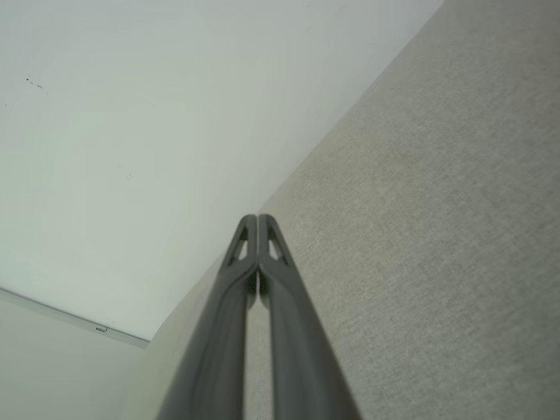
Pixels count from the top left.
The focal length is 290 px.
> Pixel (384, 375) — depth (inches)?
~7.1 inches.
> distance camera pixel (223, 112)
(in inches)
~23.7 inches.
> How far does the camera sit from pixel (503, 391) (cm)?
~13.7 centimetres.
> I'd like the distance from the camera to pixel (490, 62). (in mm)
~239 millimetres.
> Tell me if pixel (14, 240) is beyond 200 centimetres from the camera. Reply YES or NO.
NO.
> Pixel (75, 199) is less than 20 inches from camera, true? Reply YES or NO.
NO.
